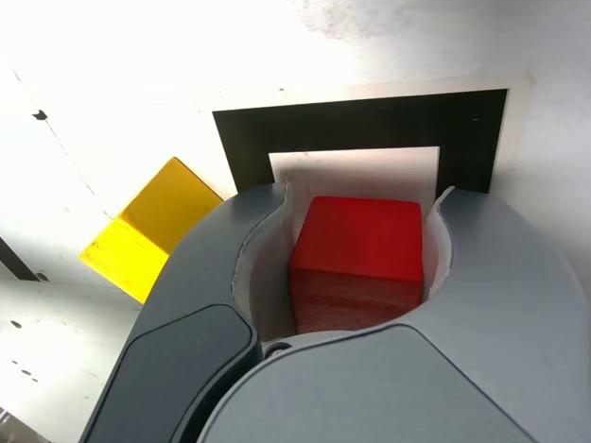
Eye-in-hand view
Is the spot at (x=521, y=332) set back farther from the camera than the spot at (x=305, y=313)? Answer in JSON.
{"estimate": false}
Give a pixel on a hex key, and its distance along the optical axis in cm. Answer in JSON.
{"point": null, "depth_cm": null}
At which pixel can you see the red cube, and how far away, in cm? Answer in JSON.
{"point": [359, 240], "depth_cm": 11.9}
